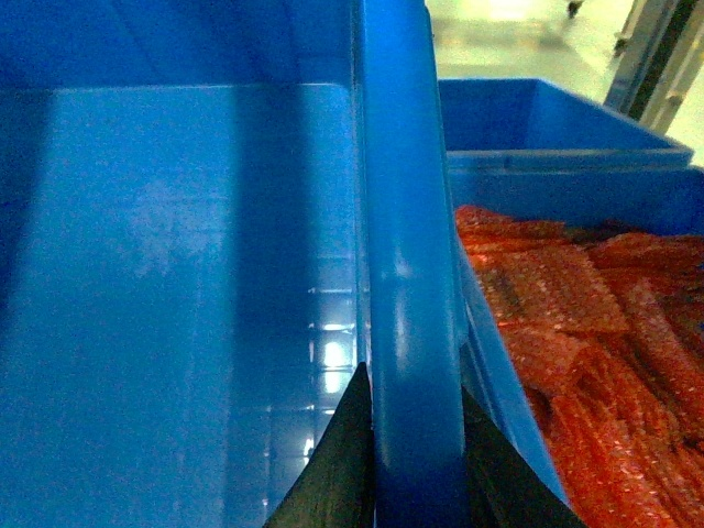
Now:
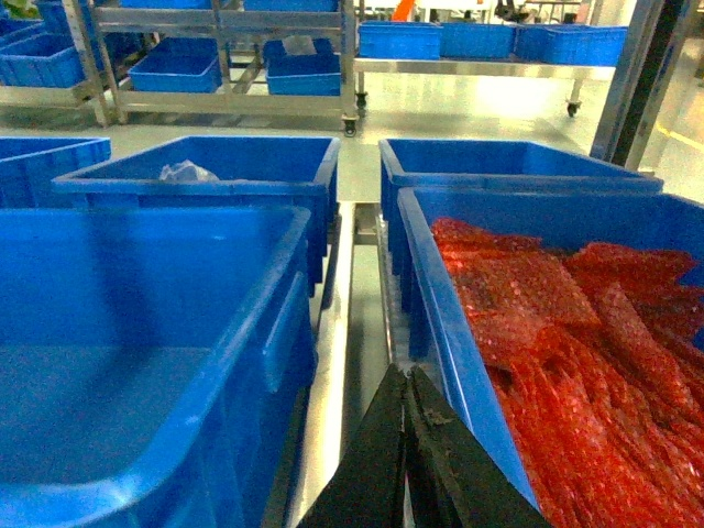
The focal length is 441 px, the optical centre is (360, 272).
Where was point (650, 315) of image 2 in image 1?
[672, 307]
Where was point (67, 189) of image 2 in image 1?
hidden
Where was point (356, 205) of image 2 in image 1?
hidden
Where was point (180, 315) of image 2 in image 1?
hidden
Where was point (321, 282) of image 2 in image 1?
hidden
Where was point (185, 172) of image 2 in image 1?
hidden
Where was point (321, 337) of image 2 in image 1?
hidden
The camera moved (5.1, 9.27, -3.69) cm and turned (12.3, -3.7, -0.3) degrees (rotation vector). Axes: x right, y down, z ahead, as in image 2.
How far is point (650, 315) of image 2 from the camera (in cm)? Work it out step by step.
In image 1: (672, 307)
Lens distortion: small
With the camera's turn undone = (672, 307) rotated by (-12.3, 3.7, 0.3) degrees = (731, 412)
Shift in y = 412 - 315 = 97 px
Pixels from centre = 412 - 272 = 140 px
Depth = (focal length × move down - pixels from centre × move ahead) / shift = (441 × 9.27 - 140 × (-3.69)) / 97 = (4088.07 - (-516.6)) / 97 = 4604.67 / 97 = 47.5 cm
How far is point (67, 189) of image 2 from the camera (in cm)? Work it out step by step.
In image 1: hidden, so can't triangulate
Depth ≈ 55.3 cm
